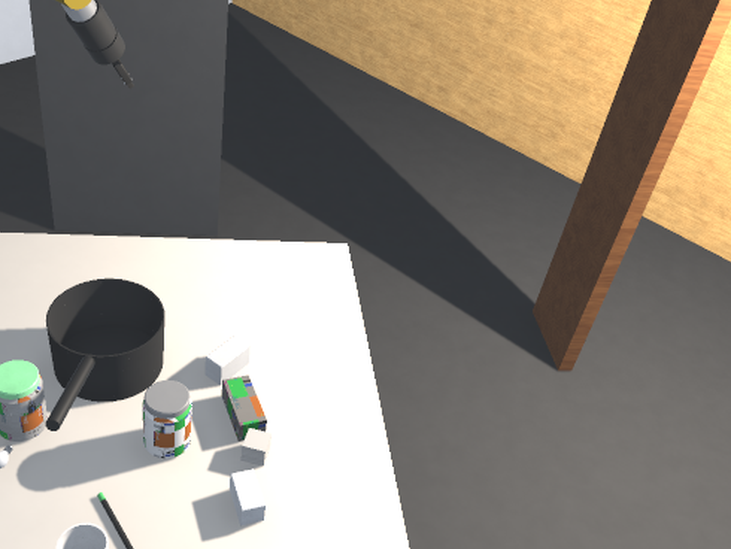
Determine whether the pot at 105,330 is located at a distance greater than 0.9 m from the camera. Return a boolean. True
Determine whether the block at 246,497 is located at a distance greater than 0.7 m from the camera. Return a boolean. True
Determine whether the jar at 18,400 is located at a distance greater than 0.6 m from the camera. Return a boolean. True
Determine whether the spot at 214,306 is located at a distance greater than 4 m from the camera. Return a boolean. False
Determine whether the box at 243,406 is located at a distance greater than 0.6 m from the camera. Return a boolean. True
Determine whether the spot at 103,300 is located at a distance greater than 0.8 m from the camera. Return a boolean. True
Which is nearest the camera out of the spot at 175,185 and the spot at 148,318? The spot at 148,318
